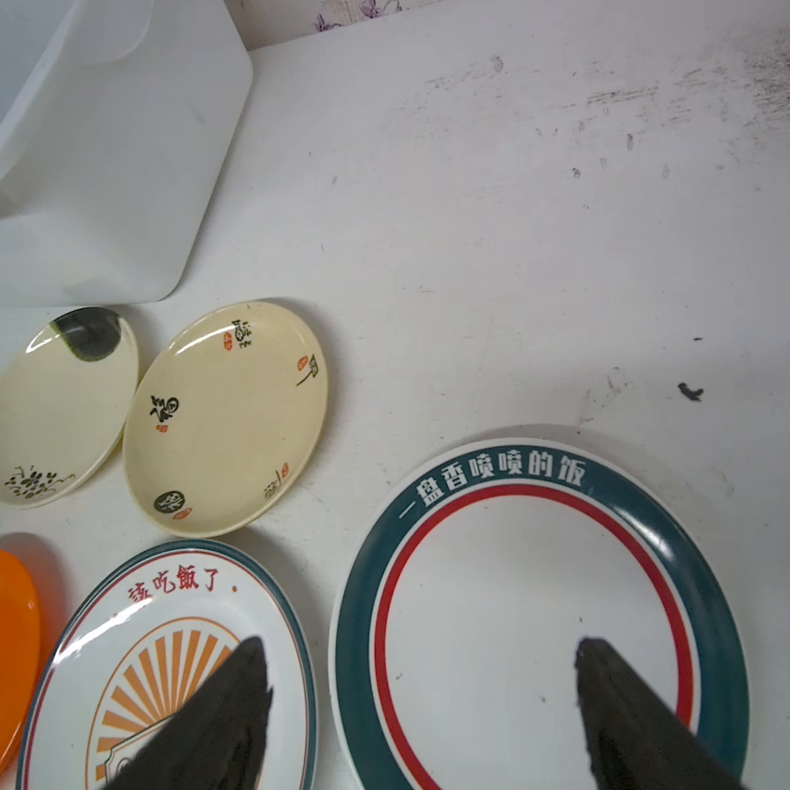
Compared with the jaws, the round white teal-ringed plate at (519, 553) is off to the right.
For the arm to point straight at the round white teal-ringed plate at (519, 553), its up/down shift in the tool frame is 8 centimeters down.
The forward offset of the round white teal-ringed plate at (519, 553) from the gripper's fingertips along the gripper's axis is 11 centimeters.
